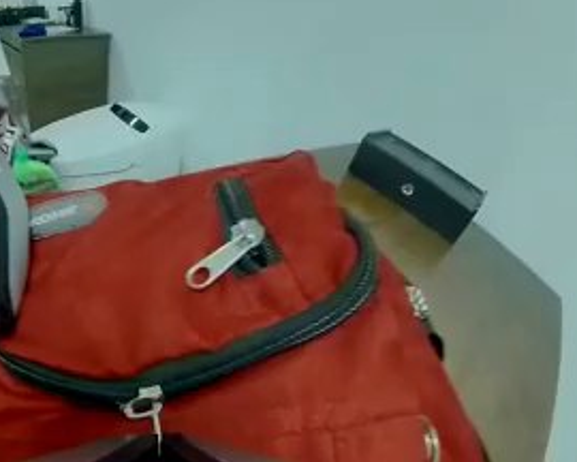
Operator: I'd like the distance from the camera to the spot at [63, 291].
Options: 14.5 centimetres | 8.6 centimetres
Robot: 14.5 centimetres
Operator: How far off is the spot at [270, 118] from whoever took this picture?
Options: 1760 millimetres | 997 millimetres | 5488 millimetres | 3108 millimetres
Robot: 997 millimetres
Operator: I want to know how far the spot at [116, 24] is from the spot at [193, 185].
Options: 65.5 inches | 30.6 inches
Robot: 65.5 inches
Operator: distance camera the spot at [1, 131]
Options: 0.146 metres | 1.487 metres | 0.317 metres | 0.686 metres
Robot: 0.146 metres
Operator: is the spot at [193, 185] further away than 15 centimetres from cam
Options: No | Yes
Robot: Yes
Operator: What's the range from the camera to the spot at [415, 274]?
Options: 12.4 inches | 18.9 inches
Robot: 18.9 inches
